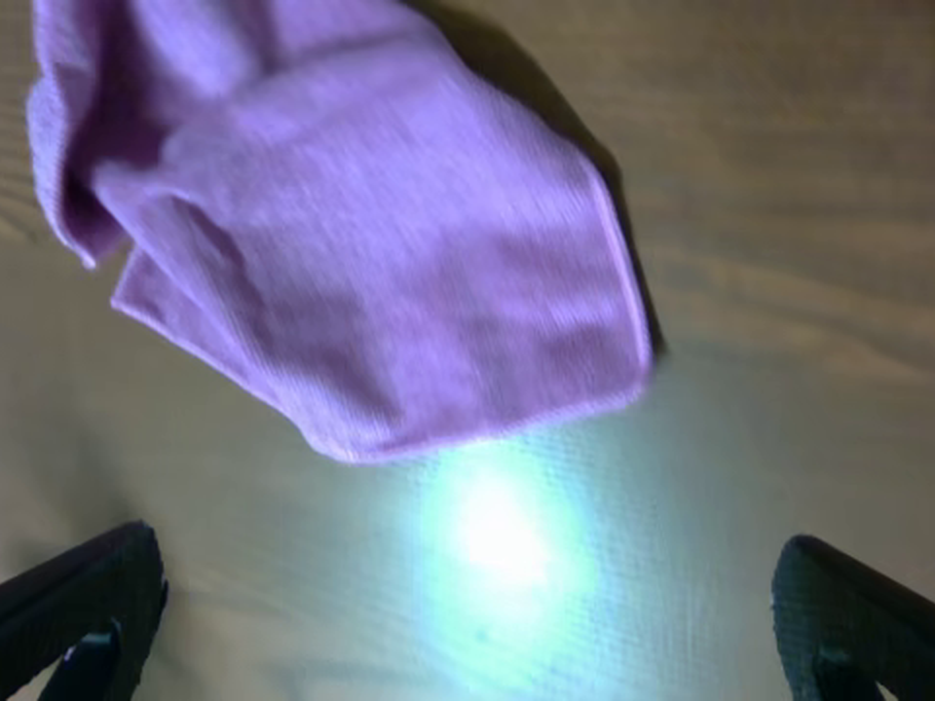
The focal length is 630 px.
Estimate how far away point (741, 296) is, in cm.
22.3
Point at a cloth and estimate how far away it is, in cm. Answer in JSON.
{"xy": [363, 215], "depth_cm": 25.7}
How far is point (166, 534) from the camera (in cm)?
36.2
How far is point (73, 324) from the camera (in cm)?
36.0
